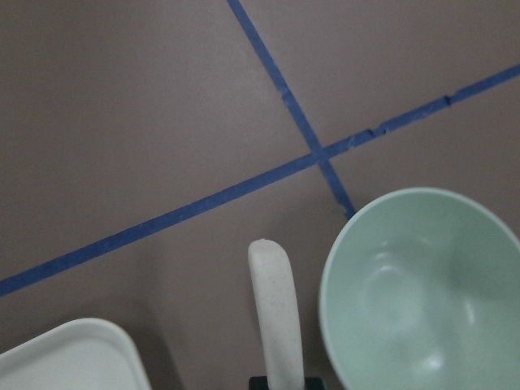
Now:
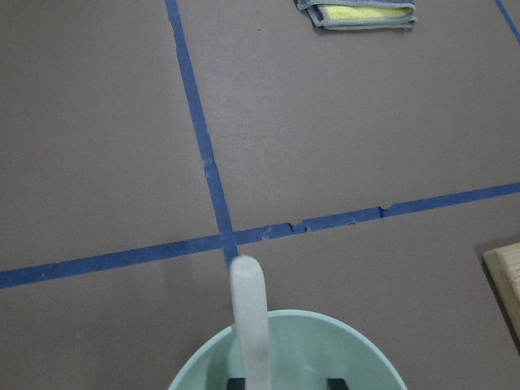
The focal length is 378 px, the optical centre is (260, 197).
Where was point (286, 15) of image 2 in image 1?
out of view
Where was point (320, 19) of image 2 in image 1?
out of view
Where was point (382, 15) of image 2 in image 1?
out of view
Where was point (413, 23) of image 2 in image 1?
out of view
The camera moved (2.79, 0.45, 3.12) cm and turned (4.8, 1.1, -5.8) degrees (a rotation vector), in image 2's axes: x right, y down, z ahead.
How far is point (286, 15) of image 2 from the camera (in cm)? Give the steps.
In image 1: out of view, so can't triangulate
Depth by eye ≈ 35.6 cm
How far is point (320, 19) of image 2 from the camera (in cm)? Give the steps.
In image 1: out of view, so can't triangulate
Depth by eye ≈ 35.8 cm
